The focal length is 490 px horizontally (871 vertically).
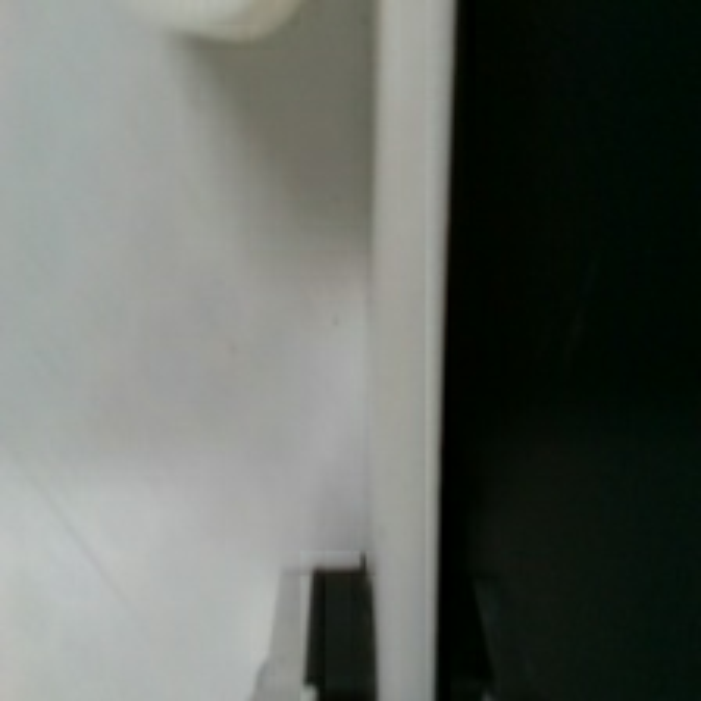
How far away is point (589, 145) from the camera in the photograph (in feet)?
0.297

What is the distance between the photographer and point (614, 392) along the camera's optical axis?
0.094m

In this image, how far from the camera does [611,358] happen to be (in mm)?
93

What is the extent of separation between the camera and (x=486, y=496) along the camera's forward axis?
0.103m

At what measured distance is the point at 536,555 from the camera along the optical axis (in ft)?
0.346

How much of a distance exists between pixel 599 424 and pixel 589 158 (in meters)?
0.030

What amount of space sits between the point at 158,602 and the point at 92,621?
15 millimetres

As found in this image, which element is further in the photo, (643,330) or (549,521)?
(549,521)

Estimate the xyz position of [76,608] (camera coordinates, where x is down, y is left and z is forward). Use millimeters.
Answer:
(32, 60, 107)

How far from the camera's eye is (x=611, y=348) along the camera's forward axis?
9.2cm

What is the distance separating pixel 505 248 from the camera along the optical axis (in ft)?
0.311

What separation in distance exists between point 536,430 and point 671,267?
0.030 metres

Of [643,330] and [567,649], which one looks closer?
[643,330]

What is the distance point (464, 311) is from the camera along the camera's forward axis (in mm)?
97

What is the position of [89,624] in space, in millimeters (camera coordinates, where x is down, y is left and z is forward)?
(34, 58, 107)

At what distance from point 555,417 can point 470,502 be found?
0.020m

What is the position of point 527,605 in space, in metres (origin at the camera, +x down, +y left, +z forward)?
(0.032, -0.037, 0.107)

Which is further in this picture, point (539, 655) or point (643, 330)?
point (539, 655)

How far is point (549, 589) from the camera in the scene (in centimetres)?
10.7

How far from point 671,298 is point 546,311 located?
21mm
